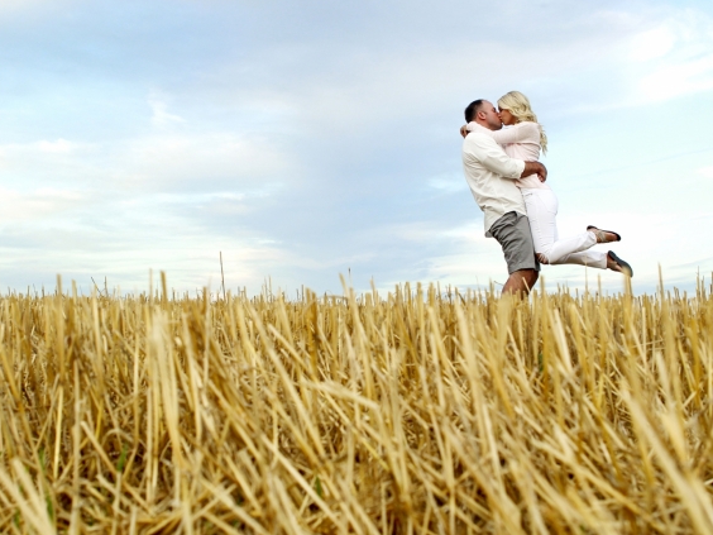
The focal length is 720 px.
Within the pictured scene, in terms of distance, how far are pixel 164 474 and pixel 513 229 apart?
13.7 ft

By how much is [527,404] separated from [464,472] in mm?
303

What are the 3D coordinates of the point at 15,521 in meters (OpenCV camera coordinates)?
(-0.75, 0.56, 1.61)

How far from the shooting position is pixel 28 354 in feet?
6.91

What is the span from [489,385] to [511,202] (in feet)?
12.5

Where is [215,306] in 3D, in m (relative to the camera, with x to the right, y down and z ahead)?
(-0.75, 0.21, 3.85)

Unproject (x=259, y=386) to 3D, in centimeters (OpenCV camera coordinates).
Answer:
(-28, 34, 209)

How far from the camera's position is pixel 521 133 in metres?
5.58

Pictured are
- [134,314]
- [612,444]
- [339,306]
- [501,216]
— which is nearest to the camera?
[612,444]

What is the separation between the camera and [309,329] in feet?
7.20

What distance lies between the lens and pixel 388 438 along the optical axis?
149 cm

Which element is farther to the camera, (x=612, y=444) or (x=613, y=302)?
(x=613, y=302)

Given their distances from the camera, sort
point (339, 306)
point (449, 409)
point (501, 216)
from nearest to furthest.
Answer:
1. point (449, 409)
2. point (339, 306)
3. point (501, 216)

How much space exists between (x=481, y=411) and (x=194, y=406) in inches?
26.1

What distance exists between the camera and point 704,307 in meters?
2.97

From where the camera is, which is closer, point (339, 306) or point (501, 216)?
point (339, 306)

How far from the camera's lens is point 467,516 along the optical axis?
1.42 m

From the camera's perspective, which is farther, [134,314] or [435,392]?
[134,314]

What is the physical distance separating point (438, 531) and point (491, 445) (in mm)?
232

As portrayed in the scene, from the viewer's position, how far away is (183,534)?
1.50 metres

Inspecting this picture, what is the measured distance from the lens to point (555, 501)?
1.23 m

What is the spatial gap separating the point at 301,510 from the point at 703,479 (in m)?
0.91

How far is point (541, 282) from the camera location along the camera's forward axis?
6.96 feet
